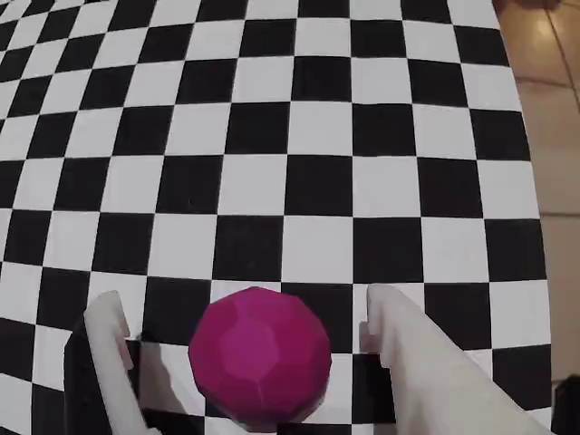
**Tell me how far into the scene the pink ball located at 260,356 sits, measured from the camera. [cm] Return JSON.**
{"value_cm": 10.3}

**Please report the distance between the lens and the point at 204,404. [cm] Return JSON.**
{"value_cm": 12.5}

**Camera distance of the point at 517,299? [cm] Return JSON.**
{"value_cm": 13.8}

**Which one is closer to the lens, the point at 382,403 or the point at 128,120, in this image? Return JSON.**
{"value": "point at 382,403"}

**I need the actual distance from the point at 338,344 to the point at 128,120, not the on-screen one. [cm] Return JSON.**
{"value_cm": 10.3}

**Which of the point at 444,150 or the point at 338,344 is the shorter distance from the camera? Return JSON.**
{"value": "point at 338,344"}

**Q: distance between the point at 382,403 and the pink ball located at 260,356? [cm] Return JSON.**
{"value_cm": 4.3}

